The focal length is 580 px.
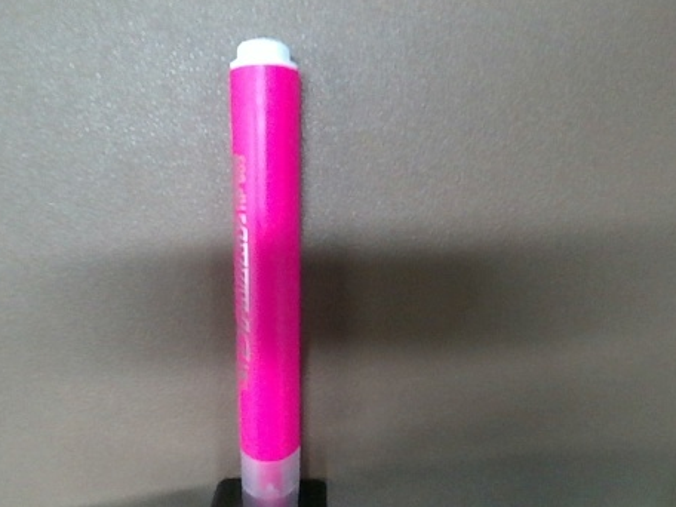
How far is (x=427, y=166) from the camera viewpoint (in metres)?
0.14

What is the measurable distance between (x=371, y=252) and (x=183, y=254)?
46mm

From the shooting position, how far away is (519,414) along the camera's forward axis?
0.15 m

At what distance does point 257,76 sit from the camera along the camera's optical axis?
4.61 inches

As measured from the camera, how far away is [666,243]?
0.15 meters

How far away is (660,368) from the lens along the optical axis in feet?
0.50

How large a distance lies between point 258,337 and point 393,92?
65 mm

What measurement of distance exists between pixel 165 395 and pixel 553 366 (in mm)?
101

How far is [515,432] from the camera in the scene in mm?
153

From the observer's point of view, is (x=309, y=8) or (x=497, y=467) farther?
(x=497, y=467)

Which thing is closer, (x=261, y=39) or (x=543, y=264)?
(x=261, y=39)

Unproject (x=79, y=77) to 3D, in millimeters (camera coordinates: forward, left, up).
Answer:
(132, 60, 40)

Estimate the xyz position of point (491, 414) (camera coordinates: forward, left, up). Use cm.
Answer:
(15.2, -4.1, -4.3)

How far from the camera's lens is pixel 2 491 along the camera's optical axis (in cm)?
14.4

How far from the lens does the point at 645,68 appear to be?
14.2 centimetres

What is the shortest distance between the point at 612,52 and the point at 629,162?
0.085 ft

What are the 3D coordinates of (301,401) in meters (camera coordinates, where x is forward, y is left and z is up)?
(0.148, 0.010, -0.039)

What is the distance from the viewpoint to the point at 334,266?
14.4cm

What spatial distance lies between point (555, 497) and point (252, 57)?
138 millimetres

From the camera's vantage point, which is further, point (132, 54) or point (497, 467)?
point (497, 467)

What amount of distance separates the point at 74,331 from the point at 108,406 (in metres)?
0.02
